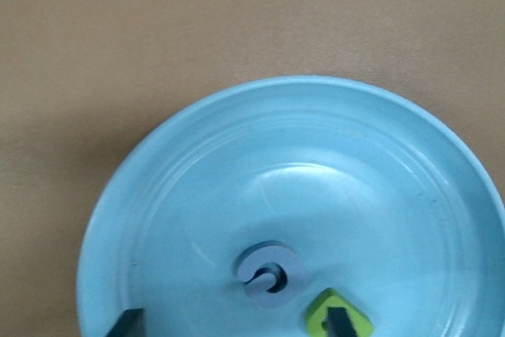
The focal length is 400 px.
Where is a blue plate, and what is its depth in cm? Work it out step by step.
Pixel: (332, 168)
Opposite edges: (78, 306), (497, 194)
Span in the image = √((497 - 78)² + (306 - 194)²) = 434 px
Real span ≈ 19.0 cm
Depth = focal length × real span / span in the image = 400 × 19.0 / 434 = 17.5 cm
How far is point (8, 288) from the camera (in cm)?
19.7
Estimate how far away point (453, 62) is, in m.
0.191
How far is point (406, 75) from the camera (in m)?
0.191
